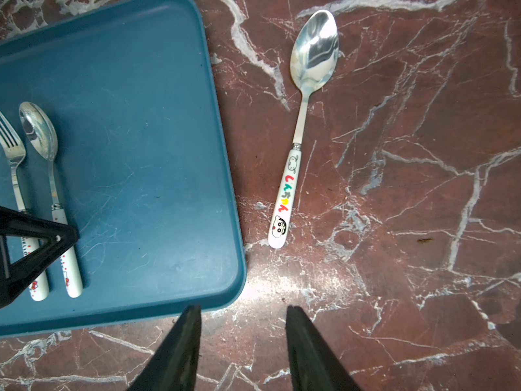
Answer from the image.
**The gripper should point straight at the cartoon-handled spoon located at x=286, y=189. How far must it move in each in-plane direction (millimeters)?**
right by 37 millimeters and up by 6 millimeters

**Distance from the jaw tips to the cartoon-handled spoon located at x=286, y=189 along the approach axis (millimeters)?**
108 millimeters

